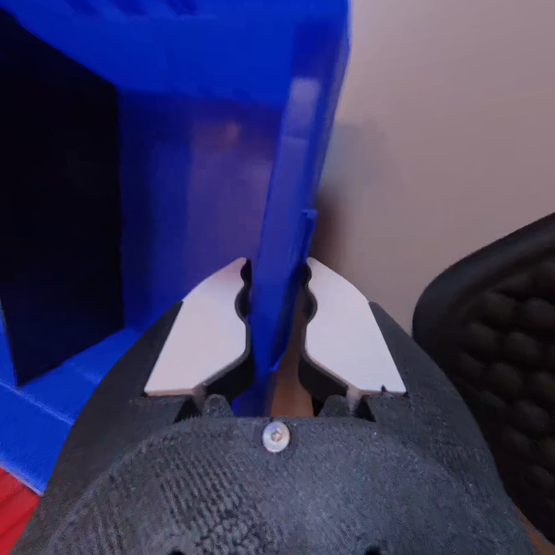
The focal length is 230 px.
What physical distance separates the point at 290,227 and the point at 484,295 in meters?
0.094

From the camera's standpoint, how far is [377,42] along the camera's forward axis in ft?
0.361

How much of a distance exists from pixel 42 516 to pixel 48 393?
0.492ft

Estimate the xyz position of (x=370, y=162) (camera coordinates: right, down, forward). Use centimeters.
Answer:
(4.9, -6.1, 12.3)

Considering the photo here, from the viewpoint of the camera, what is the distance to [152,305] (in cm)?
19.2

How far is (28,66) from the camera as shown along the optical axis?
0.374 feet

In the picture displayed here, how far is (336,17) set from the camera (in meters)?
0.074

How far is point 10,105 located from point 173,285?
4.81 inches

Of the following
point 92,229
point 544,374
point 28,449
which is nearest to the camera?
point 544,374

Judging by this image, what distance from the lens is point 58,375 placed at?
15.7 centimetres

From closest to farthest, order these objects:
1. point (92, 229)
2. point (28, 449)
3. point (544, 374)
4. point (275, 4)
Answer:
point (275, 4) → point (544, 374) → point (28, 449) → point (92, 229)

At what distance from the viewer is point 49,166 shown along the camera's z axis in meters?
0.131

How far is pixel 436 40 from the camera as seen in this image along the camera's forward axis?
104 millimetres

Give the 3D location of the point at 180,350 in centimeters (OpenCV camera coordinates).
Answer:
(-3.1, 2.3, 7.3)

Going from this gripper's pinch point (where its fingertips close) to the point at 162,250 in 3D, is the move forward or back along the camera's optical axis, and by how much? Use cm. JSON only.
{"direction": "forward", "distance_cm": 3.2}

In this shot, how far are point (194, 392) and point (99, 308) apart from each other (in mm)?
166

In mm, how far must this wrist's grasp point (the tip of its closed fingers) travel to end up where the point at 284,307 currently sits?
40

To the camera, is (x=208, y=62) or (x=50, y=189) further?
(x=50, y=189)

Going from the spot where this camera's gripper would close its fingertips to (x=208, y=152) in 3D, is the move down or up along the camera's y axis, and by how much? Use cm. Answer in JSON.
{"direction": "up", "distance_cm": 7.0}

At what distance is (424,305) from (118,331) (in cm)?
23.2

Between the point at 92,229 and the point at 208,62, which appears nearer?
the point at 208,62

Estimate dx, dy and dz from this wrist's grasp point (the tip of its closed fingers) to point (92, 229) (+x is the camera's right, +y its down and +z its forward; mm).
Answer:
(-128, -24, 17)

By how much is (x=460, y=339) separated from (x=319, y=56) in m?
0.132

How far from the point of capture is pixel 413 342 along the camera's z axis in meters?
0.077

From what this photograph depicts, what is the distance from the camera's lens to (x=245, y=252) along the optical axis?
0.516 ft

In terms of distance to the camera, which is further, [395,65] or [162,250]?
[162,250]

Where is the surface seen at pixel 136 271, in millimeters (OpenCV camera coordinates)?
(-114, -5, 188)
